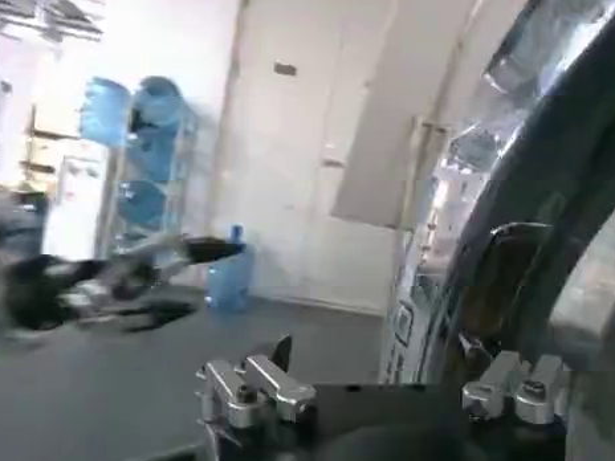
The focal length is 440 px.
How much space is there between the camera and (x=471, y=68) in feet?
5.01

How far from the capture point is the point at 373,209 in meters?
1.60

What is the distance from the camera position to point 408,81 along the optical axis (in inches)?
57.84

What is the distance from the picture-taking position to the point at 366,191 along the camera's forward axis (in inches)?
61.47

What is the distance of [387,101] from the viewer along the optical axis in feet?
4.81

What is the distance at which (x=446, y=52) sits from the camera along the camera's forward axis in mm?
1475

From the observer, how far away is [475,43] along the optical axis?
4.892ft

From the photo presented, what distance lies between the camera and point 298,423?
0.463ft

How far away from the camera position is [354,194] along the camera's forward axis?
5.078 feet
